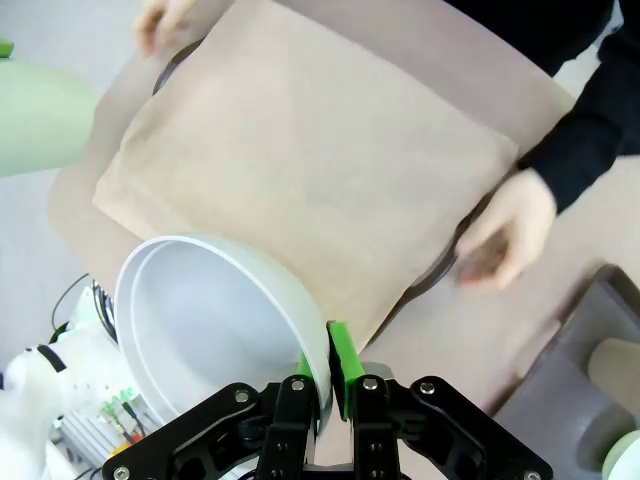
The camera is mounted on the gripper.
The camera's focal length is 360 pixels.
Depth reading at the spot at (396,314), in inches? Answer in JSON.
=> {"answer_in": 15.7}
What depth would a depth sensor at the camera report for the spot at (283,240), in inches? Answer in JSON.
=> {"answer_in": 16.0}
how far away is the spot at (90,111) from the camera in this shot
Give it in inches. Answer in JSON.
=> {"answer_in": 7.5}
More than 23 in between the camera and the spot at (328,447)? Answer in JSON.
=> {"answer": false}
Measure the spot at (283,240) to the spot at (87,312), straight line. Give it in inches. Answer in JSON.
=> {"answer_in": 18.1}
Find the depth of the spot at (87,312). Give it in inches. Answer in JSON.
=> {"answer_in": 22.9}
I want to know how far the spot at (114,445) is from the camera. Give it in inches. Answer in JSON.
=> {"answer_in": 22.6}
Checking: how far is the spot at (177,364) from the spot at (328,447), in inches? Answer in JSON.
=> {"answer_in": 12.4}
